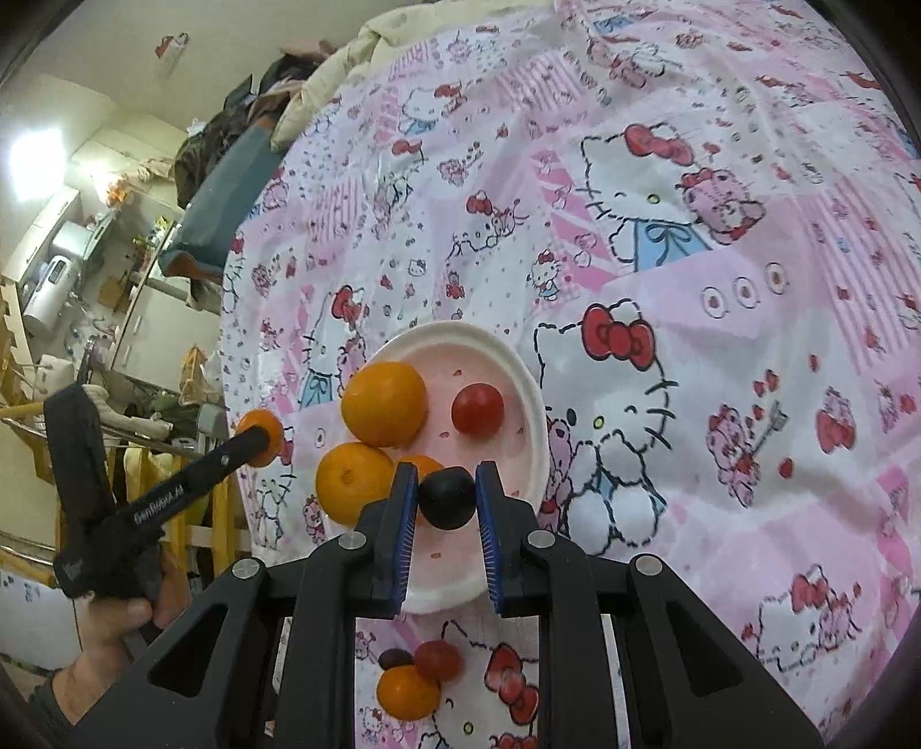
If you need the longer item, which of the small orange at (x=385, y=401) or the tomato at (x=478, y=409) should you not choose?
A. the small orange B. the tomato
B. the tomato
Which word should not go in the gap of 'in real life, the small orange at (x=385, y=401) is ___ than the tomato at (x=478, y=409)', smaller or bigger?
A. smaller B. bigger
A. smaller
